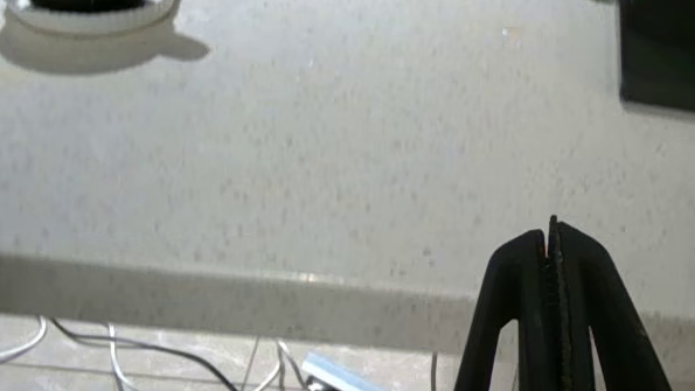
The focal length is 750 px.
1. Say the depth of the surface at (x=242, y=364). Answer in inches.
51.8 inches
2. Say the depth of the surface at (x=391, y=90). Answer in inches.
15.9 inches
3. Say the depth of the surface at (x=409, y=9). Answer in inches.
18.6 inches
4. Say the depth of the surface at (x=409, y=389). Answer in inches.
50.7 inches
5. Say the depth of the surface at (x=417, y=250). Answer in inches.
12.3 inches
